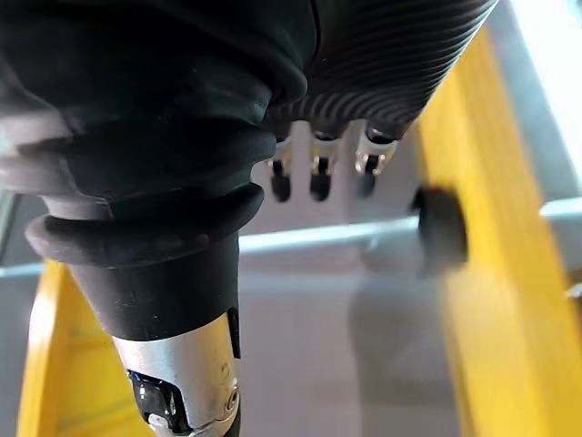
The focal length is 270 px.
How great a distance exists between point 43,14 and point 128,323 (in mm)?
62

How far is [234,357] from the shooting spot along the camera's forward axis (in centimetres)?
8.4

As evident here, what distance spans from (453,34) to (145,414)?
0.134m

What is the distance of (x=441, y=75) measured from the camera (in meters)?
0.087

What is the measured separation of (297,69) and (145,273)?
0.059 meters

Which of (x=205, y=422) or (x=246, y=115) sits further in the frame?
(x=205, y=422)

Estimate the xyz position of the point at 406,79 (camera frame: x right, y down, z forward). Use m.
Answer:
(0.039, -0.048, 0.086)

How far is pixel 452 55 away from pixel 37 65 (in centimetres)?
9.8

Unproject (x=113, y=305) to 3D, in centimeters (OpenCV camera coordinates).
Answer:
(-4.1, 1.8, 6.6)

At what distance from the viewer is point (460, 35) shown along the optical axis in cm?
7.2

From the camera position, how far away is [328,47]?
72 mm

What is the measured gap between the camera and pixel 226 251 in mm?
70

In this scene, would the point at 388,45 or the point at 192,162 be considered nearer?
the point at 192,162

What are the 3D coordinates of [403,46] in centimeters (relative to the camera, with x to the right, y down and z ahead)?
(3.2, -4.9, 7.3)

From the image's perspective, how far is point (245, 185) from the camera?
6.9cm

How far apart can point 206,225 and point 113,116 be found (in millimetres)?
26

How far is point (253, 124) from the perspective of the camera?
2.49 inches

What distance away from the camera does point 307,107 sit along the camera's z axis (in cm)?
9.6

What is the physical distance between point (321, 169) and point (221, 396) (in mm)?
124

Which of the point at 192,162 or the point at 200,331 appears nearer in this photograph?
the point at 192,162

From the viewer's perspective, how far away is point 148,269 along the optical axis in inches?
2.44
